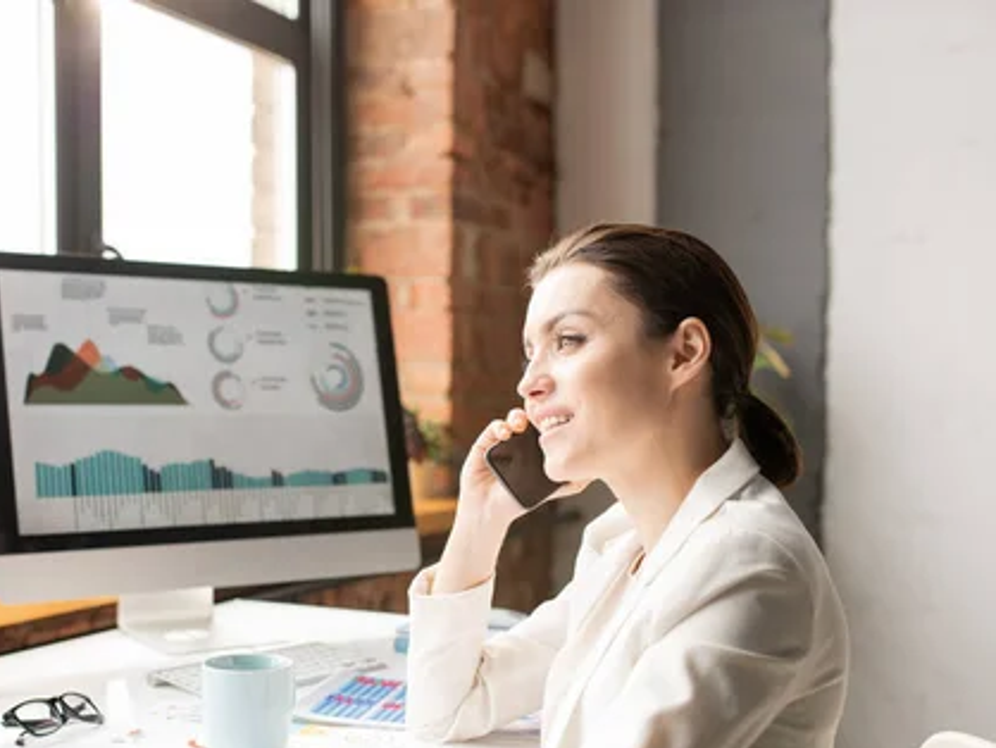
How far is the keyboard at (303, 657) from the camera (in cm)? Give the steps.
Edges: (152, 684), (395, 653)
Actual span ≈ 32.2 cm
Span in pixels = √((395 − 152)² + (684 − 653)²) = 245 px
Focal length ≈ 1290 px
Depth = focal length × actual span ÷ span in pixels = 1290 × 32.2 ÷ 245 = 169.5 cm
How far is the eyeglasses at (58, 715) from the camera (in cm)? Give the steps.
Edges: (2, 727), (95, 703)
Actual span ≈ 10.4 cm
Span in pixels = √((95 − 2)² + (727 − 703)²) = 96 px
Depth = focal length × actual span ÷ span in pixels = 1290 × 10.4 ÷ 96 = 139.8 cm
